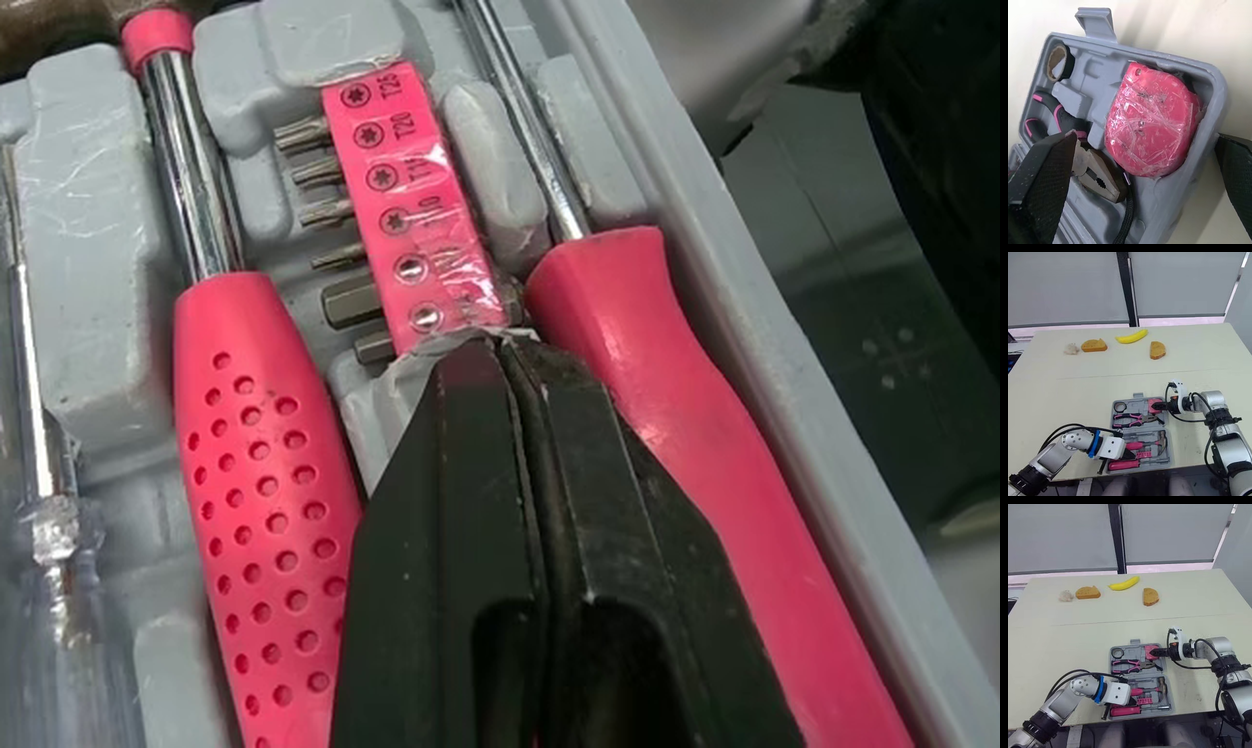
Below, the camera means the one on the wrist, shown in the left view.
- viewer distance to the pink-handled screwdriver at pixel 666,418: 9 centimetres.
